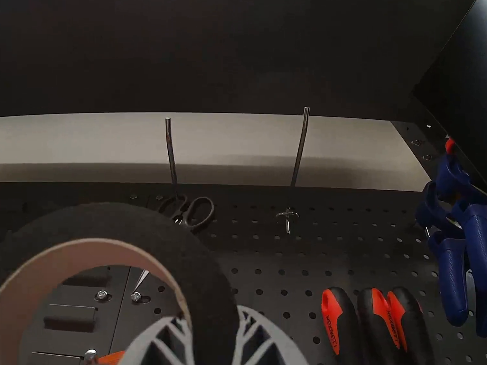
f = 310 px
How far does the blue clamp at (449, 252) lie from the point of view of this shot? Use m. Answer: 0.278
